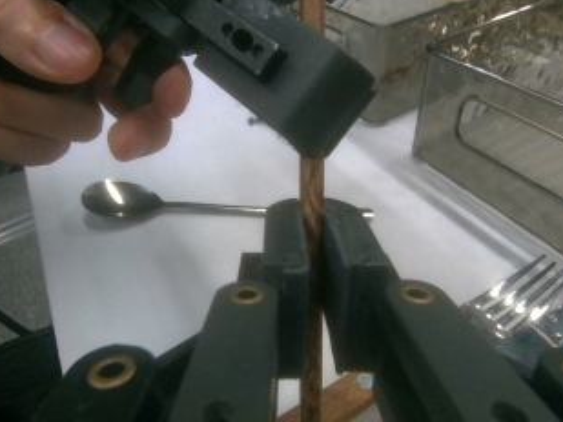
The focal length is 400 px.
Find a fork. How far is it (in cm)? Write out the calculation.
Pixel: (514, 302)
Edge pixels: (507, 279), (533, 320)
Apparent size = sqrt((533 - 507)^2 + (320 - 279)^2) = 49 px
Real size: about 2.2 cm
Depth = focal length * real size / apparent size = 400 * 2.2 / 49 = 18.0 cm
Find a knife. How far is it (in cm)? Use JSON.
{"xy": [549, 333], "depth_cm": 17.2}
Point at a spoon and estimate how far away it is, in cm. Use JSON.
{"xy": [121, 199], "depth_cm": 25.8}
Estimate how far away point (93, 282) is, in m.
0.22
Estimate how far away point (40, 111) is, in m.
0.15
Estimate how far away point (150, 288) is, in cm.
21.5
